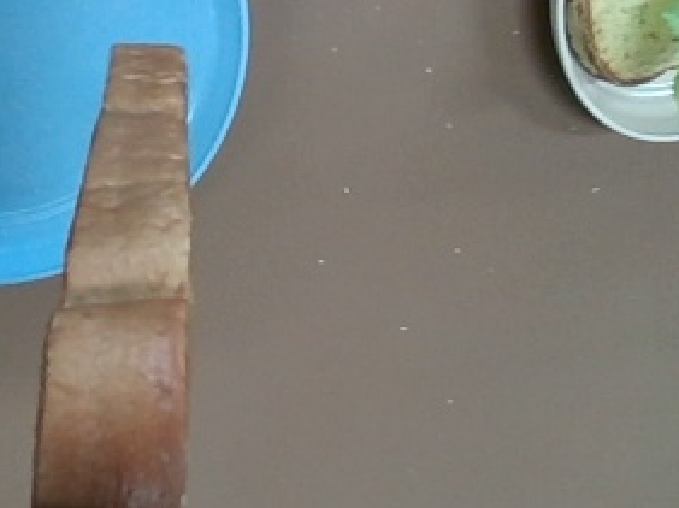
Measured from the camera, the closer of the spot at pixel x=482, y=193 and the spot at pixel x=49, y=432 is the spot at pixel x=49, y=432.
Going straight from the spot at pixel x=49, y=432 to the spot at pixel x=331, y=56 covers 33.1 cm.
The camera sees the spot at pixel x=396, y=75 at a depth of 45.1 cm.
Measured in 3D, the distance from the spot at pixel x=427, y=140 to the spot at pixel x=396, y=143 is 1.8 cm.
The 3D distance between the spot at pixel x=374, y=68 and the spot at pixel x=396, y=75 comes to 1.3 cm.
